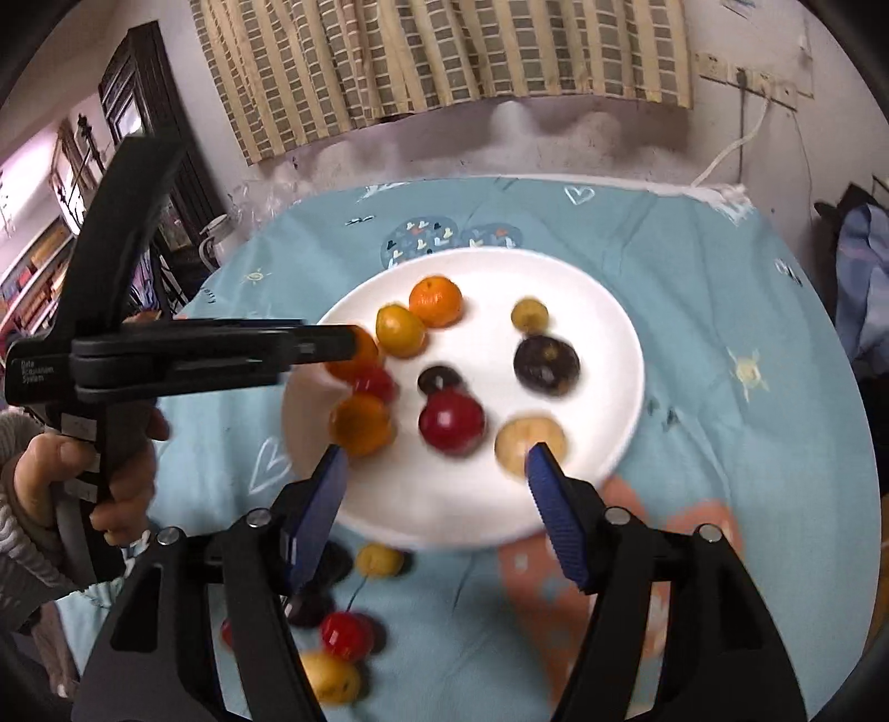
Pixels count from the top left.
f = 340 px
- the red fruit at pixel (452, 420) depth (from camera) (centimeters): 18.8
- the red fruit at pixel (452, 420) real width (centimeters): 3.8
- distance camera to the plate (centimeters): 19.7
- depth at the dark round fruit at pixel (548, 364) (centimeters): 21.0
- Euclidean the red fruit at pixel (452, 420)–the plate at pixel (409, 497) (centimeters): 5.7
